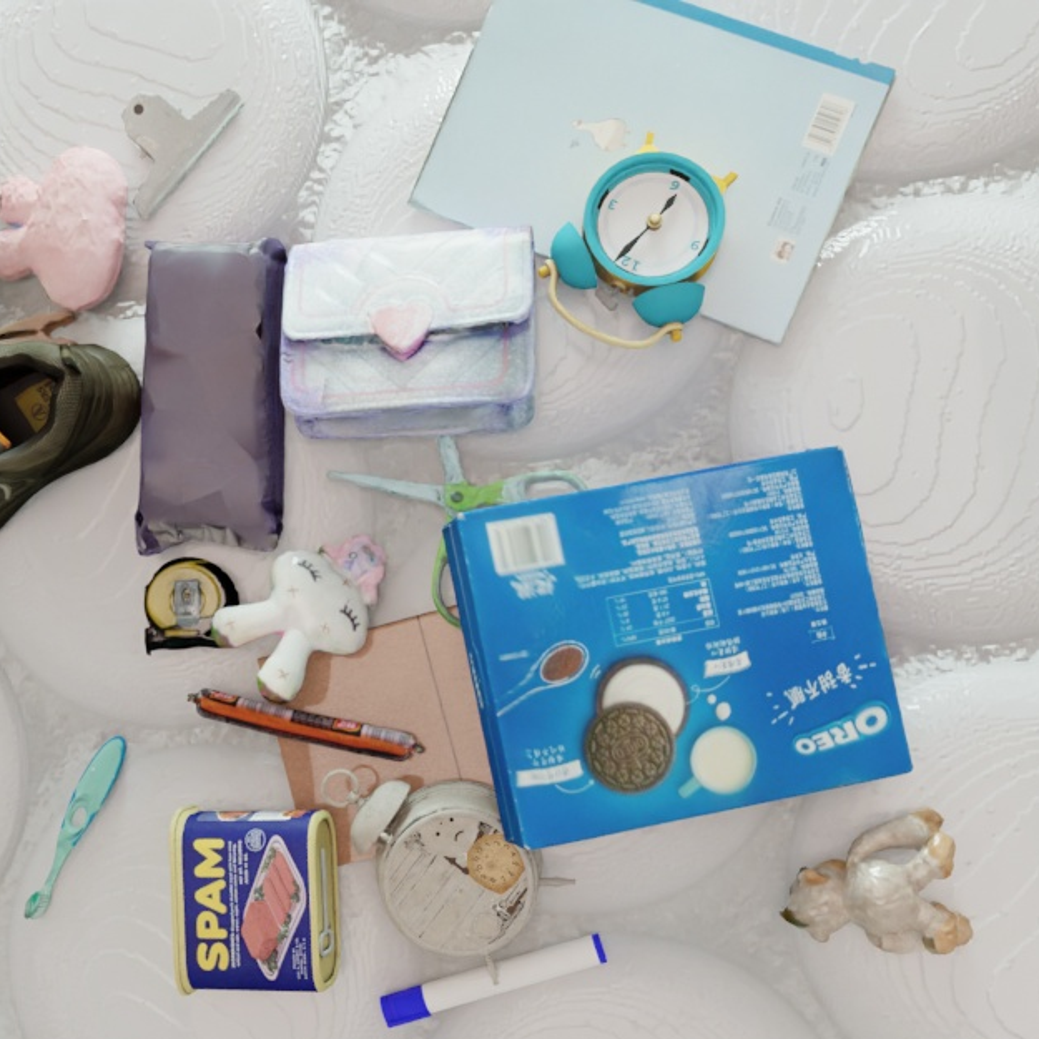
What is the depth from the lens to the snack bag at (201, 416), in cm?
97.6
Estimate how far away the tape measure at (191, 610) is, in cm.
98.3
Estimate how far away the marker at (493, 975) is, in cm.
94.4
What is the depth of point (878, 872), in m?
0.854
